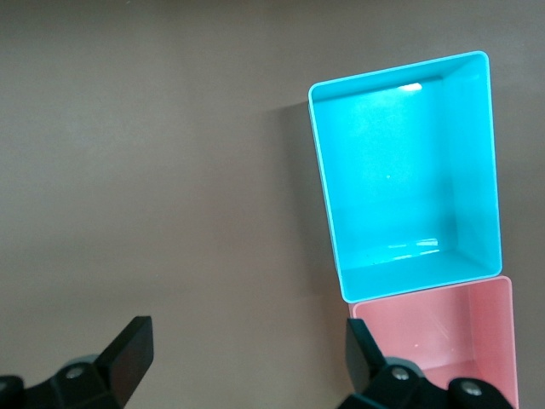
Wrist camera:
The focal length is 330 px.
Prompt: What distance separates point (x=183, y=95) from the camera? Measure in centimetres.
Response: I'd estimate 53.3cm.

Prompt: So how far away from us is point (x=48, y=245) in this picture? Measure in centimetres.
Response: Roughly 57.8cm.

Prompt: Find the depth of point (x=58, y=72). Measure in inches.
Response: Maybe 20.7in.

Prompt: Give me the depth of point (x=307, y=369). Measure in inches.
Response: That's 24.6in.

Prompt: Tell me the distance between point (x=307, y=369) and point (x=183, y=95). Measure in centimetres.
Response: About 54.1cm apart.

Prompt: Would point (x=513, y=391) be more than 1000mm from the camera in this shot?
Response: Nope.

